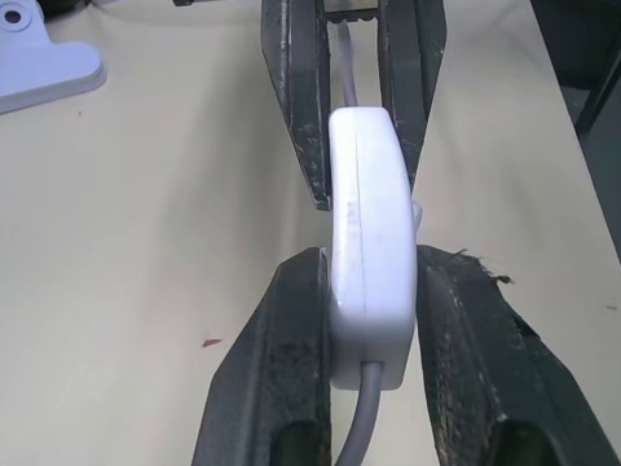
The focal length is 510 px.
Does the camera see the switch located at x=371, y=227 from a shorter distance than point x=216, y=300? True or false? True.
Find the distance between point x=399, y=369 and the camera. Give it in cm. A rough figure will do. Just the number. 8
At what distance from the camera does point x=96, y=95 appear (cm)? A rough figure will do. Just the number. 29
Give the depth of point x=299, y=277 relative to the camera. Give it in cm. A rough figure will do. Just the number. 8
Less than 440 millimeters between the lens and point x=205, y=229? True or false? True.
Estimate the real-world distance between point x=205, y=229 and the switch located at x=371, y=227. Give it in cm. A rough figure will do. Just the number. 15
